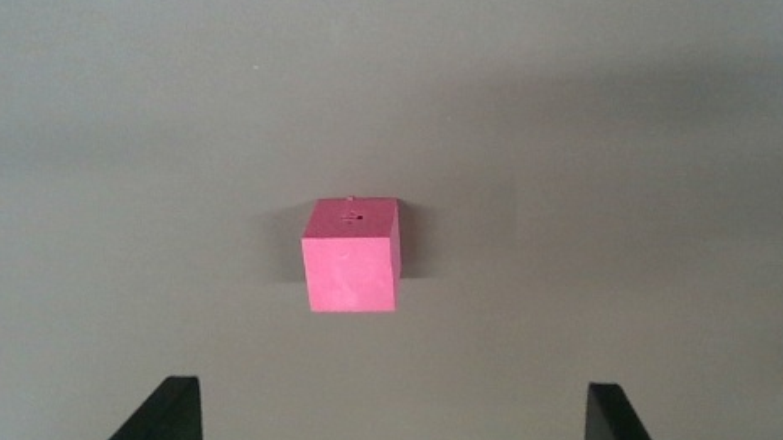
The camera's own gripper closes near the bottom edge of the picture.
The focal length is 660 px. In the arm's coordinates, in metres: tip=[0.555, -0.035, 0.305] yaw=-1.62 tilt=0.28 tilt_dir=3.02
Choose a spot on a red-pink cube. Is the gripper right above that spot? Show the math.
Red-pink cube: at (348, 257)
Where the gripper would land: (429, 103)
Offset right in the picture ≈ -0.055 m
Offset up in the picture ≈ -0.092 m
Picture right, in the arm's axes = (cos(yaw), sin(yaw)) = (cos(-1.62), sin(-1.62)) = (-0.049, -0.999)
Picture up, in the arm's axes = (-sin(yaw), cos(yaw)) = (0.999, -0.049)
Move = offset right * picture right + offset up * picture up = -0.055 * (-0.049, -0.999) + (-0.092) * (0.999, -0.049) = (-0.089, 0.059) m
New position = tip + move = (0.555, -0.035) + (-0.089, 0.059) = (0.466, 0.024) m
Distance to move = sqrt((-0.089)^2 + 0.059^2) = 0.107 m
Lined up (within 0.02 m)? 0.107 >= 0.02, so no
